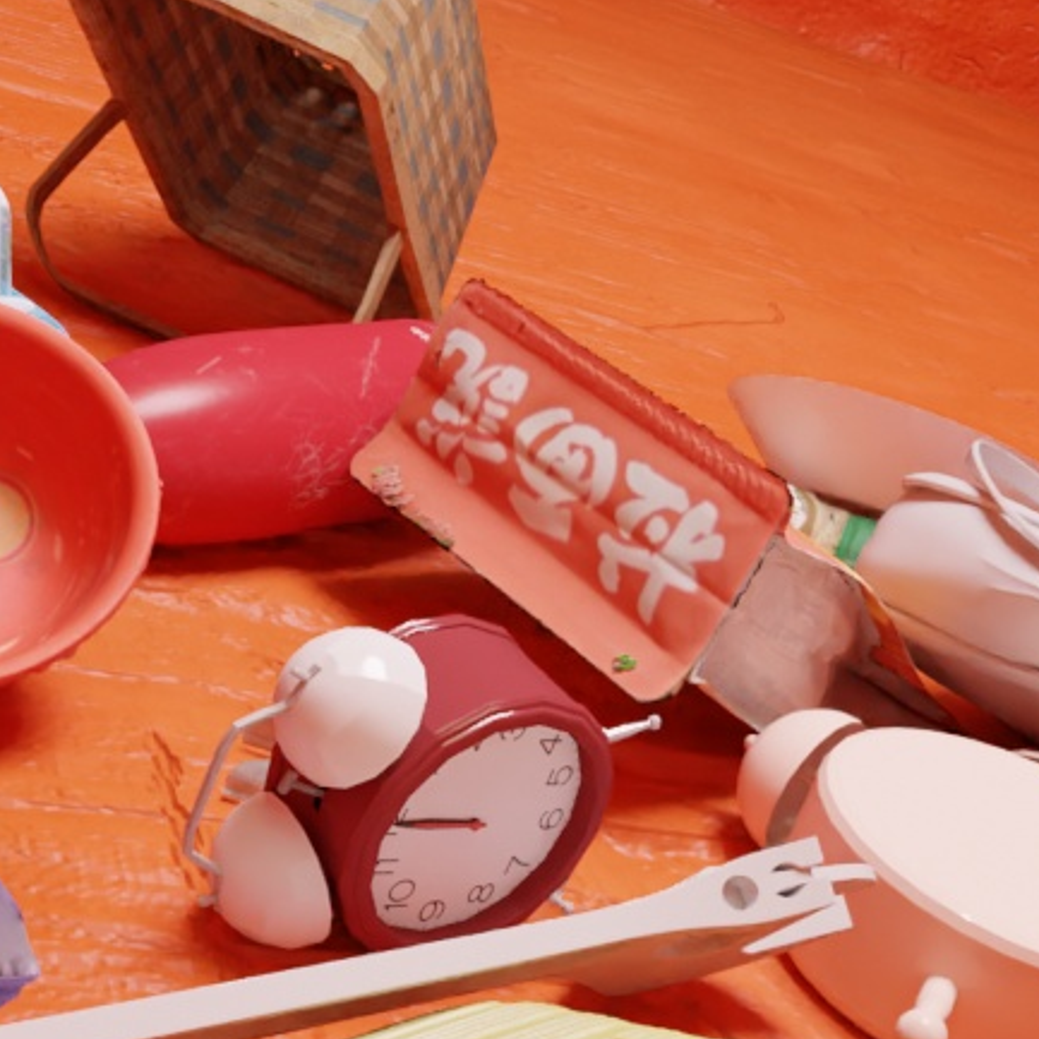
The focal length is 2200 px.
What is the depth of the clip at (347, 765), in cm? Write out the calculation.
Edges: (203, 779), (570, 750)
Real span ≈ 10.5 cm
Span in pixels = √((570 - 203)² + (779 - 750)²) = 368 px
Depth = focal length × real span / span in pixels = 2200 × 10.5 / 368 = 62.8 cm
